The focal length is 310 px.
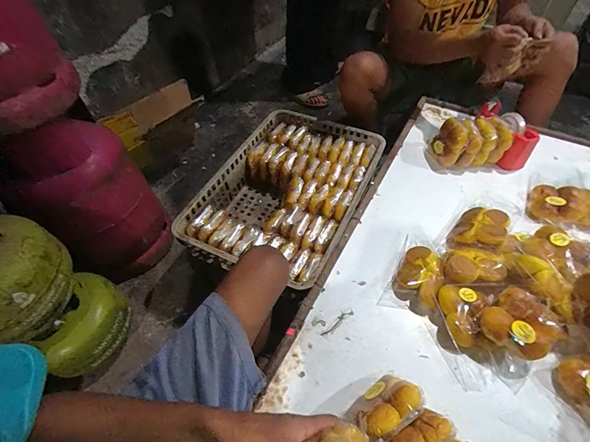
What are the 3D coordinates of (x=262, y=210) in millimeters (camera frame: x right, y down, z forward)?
(-106, -35, 1029)

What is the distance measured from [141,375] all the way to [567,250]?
0.829m

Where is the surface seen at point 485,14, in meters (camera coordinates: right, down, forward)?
(0.600, -0.650, 0.977)

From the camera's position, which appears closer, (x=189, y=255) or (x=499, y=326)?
(x=499, y=326)

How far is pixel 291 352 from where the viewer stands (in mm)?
606

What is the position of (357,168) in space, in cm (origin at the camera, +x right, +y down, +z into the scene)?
(19.8, -16.5, 96.7)

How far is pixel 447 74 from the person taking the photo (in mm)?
1119

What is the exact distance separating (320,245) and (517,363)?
1.513ft

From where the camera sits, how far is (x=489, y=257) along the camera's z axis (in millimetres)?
662

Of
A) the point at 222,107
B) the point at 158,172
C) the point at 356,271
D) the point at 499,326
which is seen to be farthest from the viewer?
the point at 222,107

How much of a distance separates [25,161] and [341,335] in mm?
777

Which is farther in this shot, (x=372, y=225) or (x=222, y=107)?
(x=222, y=107)

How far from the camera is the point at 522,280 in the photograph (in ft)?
1.968

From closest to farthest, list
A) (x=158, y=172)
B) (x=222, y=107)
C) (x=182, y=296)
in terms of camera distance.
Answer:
(x=182, y=296), (x=158, y=172), (x=222, y=107)

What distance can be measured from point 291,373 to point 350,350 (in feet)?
0.397

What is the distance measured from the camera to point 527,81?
99.8cm

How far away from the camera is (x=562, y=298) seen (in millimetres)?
563

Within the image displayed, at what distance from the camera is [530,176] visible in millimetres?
873

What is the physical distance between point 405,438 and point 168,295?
31.13 inches

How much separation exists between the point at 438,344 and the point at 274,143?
77.6 centimetres

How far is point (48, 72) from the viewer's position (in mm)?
571

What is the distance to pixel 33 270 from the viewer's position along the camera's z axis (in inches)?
22.95

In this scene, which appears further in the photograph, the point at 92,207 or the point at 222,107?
the point at 222,107
